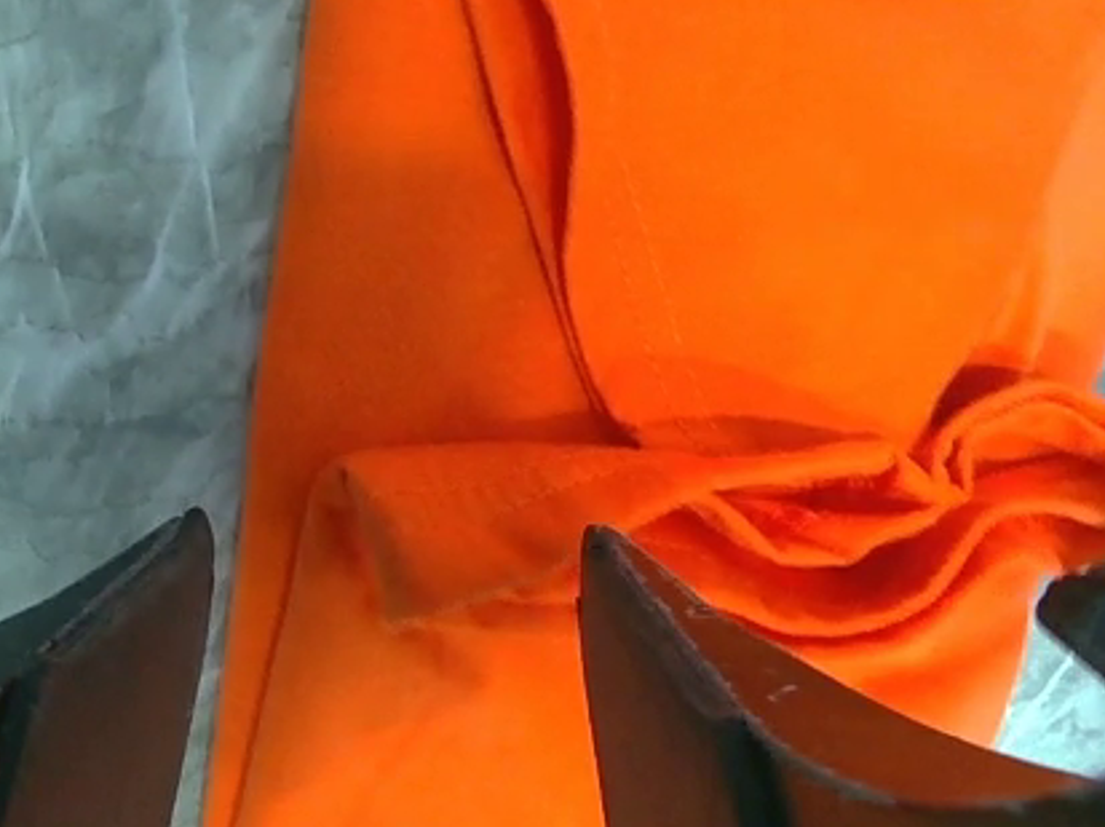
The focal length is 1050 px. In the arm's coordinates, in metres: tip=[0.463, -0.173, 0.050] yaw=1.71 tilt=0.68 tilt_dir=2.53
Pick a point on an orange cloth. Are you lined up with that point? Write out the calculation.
Orange cloth: at (755, 121)
Where the gripper would land if it went straight down: (334, 486)
Error right in the image ≈ 0.078 m
Error up in the image ≈ 0.053 m
Image right, in the arm's axes = (cos(yaw), sin(yaw)) = (cos(1.71), sin(1.71)) = (-0.139, 0.990)
Image up, in the arm's axes = (-sin(yaw), cos(yaw)) = (-0.990, -0.139)
Move = error right · image right + error up · image up = 0.078 · (-0.139, 0.990) + 0.053 · (-0.990, -0.139) = (-0.063, 0.070) m
Goal = tip + move = (0.463, -0.173) + (-0.063, 0.070) = (0.400, -0.103) m
Distance to move = √((-0.063)² + 0.070²) = 0.094 m
Lined up (within 0.02 m)? 0.094 ≥ 0.02, so no
